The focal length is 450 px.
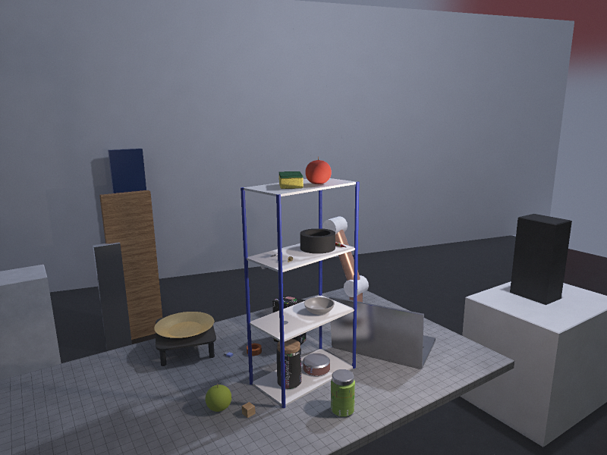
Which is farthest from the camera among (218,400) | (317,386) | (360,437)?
(317,386)

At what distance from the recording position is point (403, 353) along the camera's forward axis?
1426 mm

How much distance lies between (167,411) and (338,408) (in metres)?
0.469

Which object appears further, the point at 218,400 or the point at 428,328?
the point at 428,328

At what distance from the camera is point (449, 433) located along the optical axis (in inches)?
84.95

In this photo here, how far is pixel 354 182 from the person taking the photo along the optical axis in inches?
50.39

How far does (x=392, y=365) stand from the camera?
1440 millimetres

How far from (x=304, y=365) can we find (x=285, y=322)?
19.0 cm

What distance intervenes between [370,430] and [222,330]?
73.4 cm

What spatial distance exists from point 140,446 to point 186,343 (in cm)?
39.1

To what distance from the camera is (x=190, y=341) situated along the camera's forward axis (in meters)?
1.468

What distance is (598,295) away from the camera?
230.2 centimetres

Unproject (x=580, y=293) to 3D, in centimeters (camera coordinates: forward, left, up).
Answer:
(232.4, -143.4, -34.3)

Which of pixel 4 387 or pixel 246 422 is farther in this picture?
pixel 4 387

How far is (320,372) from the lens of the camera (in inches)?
53.97

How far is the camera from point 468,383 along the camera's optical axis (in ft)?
4.408

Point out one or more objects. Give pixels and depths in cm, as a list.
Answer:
- sponge [290,180]: 117.3 cm
- can [316,364]: 137.8 cm
- laptop [383,334]: 143.6 cm

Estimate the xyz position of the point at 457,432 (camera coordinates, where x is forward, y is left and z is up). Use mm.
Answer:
(2162, -743, -987)
